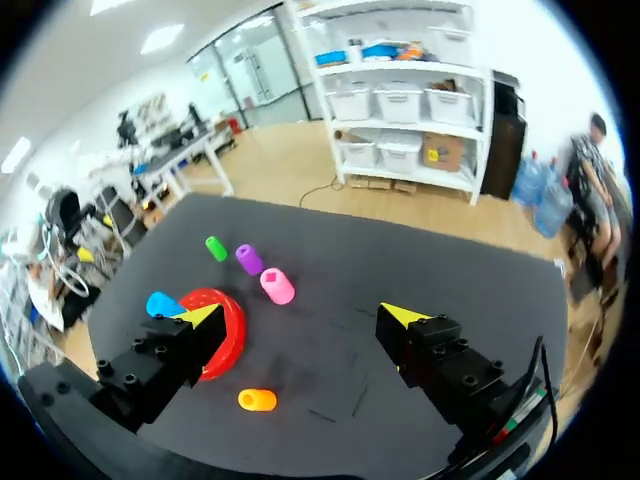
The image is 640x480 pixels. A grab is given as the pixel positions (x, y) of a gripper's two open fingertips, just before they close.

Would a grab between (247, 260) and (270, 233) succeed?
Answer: No

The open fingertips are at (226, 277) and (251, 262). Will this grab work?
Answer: No

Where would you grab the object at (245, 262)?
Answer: [[240, 270], [263, 253]]

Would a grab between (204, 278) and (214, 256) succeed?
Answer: No

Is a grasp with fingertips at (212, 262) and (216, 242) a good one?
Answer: Yes

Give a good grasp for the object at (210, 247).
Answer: [[210, 257], [226, 243]]

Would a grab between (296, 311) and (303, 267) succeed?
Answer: No

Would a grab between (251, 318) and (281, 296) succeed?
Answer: No

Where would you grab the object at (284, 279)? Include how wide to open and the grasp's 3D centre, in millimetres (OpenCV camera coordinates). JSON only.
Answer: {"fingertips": [[264, 299], [293, 277]], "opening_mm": 59, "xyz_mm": [-45, 86, 320]}

